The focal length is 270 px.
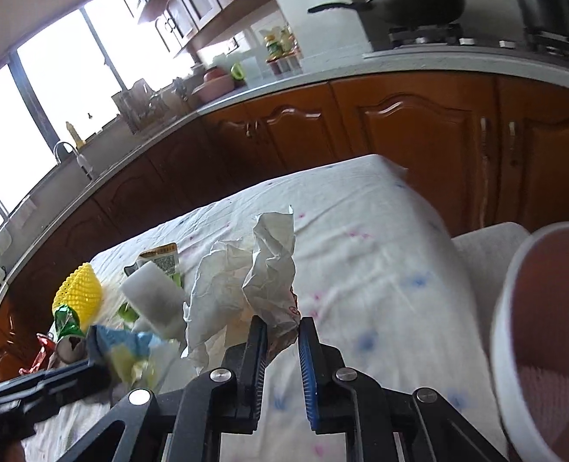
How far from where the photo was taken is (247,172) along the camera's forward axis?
4.444 feet

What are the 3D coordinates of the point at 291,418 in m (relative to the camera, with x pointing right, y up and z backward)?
(0.005, -0.119, -0.141)

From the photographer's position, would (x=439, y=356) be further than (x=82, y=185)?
No

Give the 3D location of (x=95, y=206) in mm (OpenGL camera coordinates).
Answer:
(-935, 146, -1090)

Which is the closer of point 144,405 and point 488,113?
point 144,405

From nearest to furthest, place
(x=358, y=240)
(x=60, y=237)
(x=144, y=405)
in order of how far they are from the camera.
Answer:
(x=144, y=405) → (x=358, y=240) → (x=60, y=237)

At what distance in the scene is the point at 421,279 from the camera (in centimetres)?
18.3

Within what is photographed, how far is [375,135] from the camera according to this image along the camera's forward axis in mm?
693

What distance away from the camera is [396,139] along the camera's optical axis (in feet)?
2.13

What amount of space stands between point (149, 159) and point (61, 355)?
1.20m

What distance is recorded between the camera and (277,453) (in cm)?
12.3

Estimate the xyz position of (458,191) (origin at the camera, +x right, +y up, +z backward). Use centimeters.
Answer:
(45.5, 11.5, -59.3)

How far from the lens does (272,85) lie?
2.716 feet

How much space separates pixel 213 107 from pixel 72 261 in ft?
3.44

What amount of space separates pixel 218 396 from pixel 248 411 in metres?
0.01

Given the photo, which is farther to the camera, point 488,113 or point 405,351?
point 488,113

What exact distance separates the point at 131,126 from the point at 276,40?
1006 millimetres

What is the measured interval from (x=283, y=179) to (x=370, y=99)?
0.42 metres

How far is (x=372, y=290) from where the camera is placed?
0.20 metres

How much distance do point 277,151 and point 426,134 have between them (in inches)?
25.09

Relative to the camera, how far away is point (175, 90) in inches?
59.13

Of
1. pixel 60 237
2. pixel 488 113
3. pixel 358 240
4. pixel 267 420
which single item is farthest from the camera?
pixel 60 237

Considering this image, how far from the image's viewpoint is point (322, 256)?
0.25 meters
